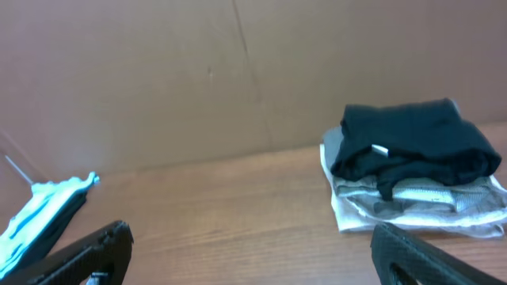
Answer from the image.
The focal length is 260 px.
Moving straight along its axis, the tool tip reaches the level of the black garment at pixel 440,150 after 0.26 m.
To line up with the black garment at pixel 440,150, the gripper must shift right.
